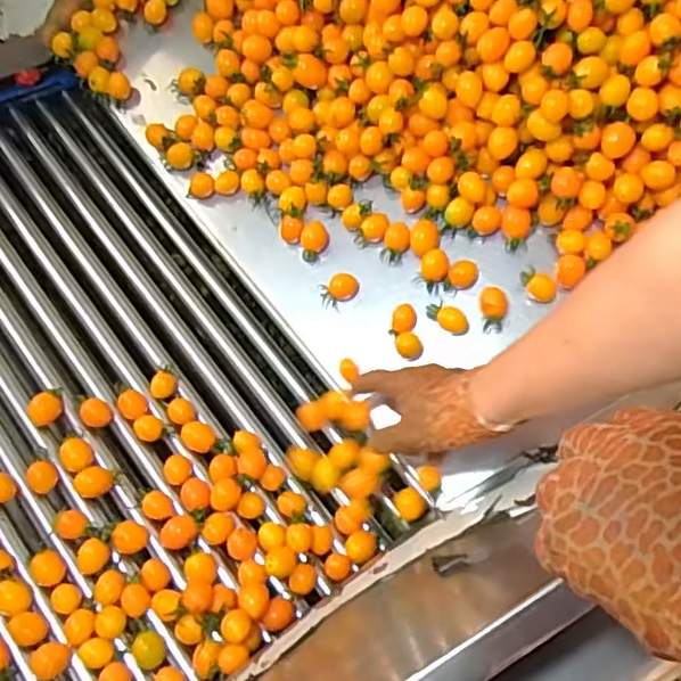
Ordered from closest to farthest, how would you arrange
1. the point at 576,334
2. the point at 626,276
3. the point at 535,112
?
the point at 626,276 → the point at 576,334 → the point at 535,112

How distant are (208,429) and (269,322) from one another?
0.140 meters

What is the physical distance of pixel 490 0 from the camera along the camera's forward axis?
0.584 m

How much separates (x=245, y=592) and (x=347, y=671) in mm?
118

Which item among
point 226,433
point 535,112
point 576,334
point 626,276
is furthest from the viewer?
point 226,433

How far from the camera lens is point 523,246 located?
626 millimetres

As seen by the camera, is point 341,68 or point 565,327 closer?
point 565,327

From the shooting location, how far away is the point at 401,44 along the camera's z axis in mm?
618

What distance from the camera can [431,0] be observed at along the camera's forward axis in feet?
1.968

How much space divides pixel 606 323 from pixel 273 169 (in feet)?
1.344

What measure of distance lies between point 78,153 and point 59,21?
0.137m

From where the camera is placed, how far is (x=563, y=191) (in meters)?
0.592

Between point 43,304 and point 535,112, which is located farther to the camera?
point 43,304

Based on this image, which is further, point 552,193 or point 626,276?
point 552,193

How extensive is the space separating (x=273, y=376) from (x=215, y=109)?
0.272 metres

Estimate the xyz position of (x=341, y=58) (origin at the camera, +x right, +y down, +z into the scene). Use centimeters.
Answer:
(0.1, -26.7, 65.6)

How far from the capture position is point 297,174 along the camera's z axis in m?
0.660

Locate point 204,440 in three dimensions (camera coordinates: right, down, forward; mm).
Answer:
(-121, 89, 616)

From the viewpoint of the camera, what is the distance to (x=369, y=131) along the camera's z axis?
0.641 m

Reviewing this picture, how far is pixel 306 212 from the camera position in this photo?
26.67 inches

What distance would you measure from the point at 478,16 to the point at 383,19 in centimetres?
8.9

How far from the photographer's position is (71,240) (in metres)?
0.704

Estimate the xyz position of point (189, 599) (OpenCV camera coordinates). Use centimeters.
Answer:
(-11.8, 20.3, 54.2)
